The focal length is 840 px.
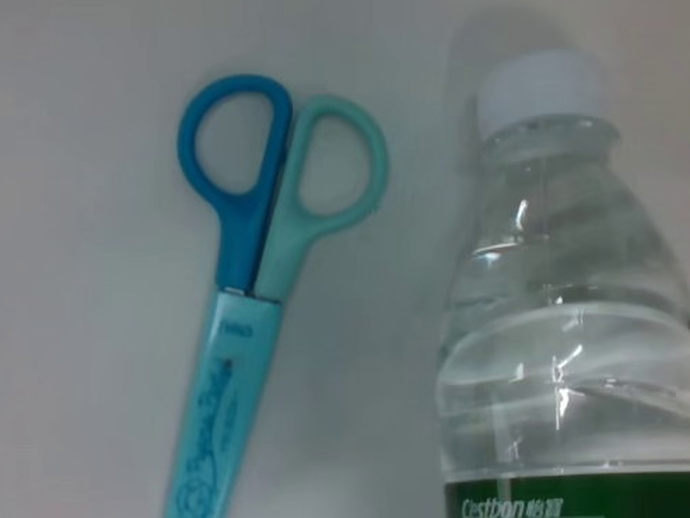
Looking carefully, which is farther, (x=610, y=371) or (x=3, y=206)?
(x=3, y=206)

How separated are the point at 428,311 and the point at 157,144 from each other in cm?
8.2

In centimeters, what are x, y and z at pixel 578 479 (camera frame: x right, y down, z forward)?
(4.3, 4.1, 15.5)

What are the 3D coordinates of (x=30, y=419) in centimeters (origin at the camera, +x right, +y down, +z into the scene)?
(-8.0, 4.1, 22.1)

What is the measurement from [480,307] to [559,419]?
32 millimetres

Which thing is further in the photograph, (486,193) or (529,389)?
(486,193)

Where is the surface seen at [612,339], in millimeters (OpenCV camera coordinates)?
(54, 16, 168)

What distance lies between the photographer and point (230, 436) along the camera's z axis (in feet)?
0.702

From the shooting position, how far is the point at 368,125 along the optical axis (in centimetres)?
21.9

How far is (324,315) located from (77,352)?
2.49 inches

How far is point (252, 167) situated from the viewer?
22.1 cm

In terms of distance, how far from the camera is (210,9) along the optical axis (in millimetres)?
221

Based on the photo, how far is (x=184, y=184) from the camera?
22.1cm

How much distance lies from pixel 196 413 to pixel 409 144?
88 millimetres

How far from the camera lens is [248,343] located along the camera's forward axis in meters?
0.215

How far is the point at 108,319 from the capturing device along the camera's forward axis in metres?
0.221

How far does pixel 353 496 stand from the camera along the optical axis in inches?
8.69

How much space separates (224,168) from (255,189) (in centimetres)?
1.0

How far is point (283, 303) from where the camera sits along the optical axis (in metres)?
0.218

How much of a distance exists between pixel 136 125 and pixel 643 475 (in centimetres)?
14.7
